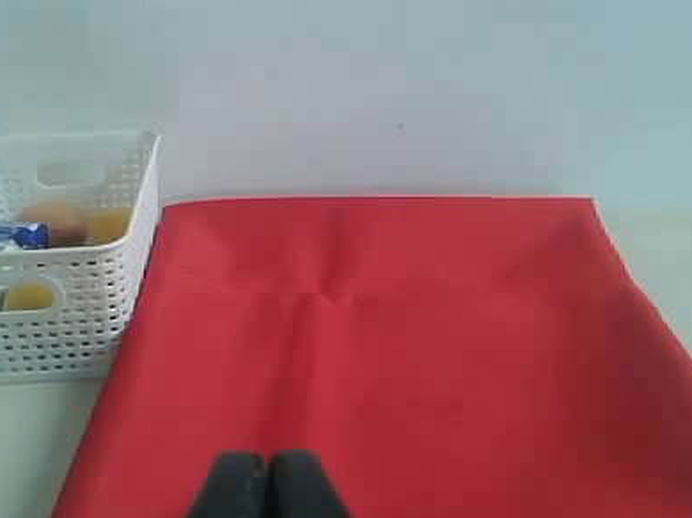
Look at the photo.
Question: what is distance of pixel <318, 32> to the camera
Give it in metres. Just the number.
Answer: 0.658

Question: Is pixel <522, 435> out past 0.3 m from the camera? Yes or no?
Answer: yes

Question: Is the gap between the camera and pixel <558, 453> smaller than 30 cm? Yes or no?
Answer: no

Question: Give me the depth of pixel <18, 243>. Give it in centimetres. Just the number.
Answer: 59.0

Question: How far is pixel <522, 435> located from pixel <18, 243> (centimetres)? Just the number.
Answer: 35.7

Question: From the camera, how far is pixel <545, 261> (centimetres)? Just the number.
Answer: 62.8

